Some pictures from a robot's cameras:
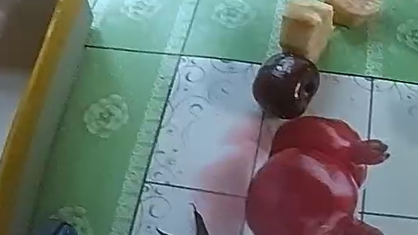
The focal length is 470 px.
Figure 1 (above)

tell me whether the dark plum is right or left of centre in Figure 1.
Right
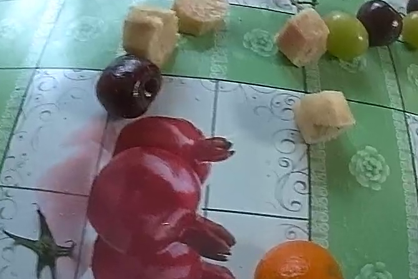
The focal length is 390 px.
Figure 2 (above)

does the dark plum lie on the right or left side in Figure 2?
Left
